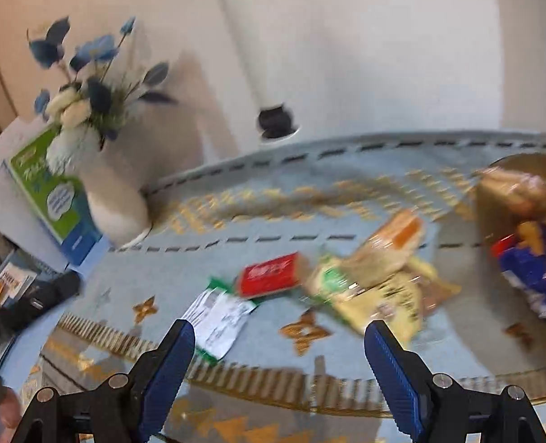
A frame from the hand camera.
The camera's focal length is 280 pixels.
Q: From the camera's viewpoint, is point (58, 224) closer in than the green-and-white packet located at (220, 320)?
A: no
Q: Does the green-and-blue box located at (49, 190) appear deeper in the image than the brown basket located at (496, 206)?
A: yes
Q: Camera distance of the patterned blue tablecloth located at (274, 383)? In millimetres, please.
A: That's 188mm.
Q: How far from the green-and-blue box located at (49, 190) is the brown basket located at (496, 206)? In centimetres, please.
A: Approximately 62cm.
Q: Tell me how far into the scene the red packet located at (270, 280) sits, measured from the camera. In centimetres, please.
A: Close to 22cm.
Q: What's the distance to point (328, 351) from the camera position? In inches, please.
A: Somewhere near 8in.
